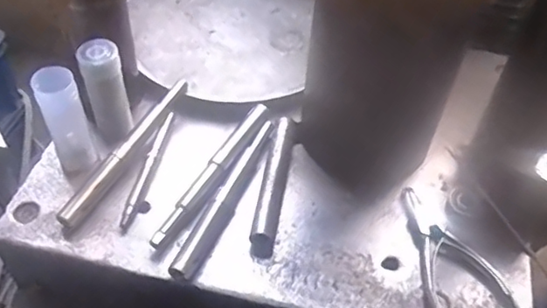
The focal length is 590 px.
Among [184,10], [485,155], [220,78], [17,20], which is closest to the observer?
[485,155]

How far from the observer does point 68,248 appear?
0.496 m

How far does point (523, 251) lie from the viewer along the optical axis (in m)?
0.521

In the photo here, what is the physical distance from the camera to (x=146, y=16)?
68.0cm

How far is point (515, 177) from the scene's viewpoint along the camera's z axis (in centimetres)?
52.5

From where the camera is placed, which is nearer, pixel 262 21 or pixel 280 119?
pixel 280 119

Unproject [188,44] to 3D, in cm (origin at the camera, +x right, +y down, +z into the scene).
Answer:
(-9.5, -12.2, 65.2)

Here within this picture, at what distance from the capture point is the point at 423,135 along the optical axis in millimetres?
563

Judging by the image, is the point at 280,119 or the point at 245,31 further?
the point at 245,31

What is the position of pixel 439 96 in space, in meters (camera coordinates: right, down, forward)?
(0.150, -0.052, 0.527)

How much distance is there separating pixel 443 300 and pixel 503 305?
54 mm

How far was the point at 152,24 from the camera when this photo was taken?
0.669 m

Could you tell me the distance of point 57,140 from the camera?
0.539 meters

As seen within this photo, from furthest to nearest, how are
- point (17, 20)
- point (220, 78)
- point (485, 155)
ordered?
point (17, 20) → point (220, 78) → point (485, 155)

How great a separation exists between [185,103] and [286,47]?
13.1 cm

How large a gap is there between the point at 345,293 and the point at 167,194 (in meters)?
0.184

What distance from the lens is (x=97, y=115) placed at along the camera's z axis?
562 millimetres

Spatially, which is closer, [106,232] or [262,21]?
[106,232]

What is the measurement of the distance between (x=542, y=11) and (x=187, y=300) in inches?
21.46

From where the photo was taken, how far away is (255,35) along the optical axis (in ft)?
2.152

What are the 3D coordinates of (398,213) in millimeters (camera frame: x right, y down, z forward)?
(114, 55, 536)

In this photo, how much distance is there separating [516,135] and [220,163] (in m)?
0.266

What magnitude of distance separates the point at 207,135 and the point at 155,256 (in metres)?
0.135
